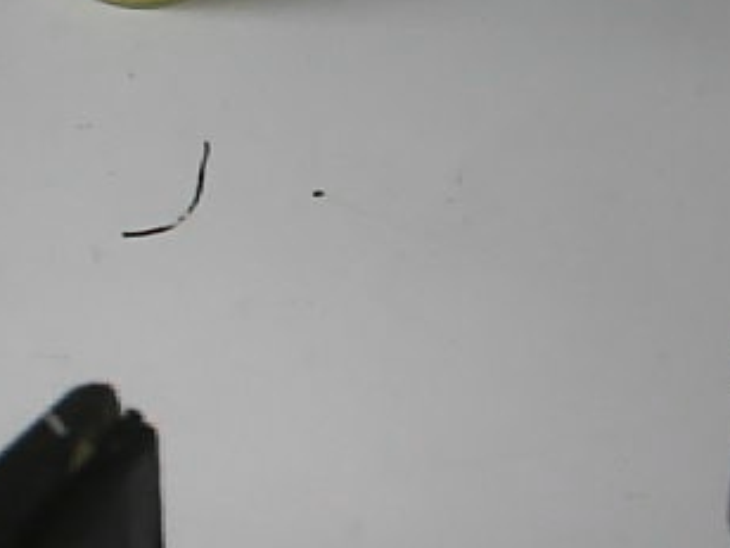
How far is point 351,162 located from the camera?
1.118 ft

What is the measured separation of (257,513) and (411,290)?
0.234ft

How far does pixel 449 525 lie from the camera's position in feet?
1.015

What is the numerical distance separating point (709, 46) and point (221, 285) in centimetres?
16.5

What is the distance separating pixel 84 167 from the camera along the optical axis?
34.2 centimetres

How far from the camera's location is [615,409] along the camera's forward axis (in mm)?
318

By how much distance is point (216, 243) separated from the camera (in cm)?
33.4

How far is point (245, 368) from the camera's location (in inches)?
12.71

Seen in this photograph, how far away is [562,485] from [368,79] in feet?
0.425

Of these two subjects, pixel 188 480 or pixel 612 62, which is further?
pixel 612 62

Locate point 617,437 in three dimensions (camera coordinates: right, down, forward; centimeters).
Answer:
(6.7, 4.3, 31.5)

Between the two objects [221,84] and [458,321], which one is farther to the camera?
[221,84]

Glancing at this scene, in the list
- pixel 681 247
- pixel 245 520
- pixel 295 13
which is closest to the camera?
pixel 245 520

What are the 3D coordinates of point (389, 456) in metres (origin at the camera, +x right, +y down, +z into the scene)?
(0.007, 0.048, 0.315)

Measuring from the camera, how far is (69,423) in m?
0.105

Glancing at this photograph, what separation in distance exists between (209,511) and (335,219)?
3.35 inches

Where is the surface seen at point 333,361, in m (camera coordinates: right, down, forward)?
(-0.009, 0.024, 0.323)

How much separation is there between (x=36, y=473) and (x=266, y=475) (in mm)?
221

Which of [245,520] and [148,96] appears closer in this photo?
[245,520]

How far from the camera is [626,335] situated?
0.324 m

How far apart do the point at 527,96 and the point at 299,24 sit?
0.073 meters

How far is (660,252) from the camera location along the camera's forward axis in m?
0.331

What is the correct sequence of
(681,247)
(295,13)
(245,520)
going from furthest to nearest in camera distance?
(295,13)
(681,247)
(245,520)
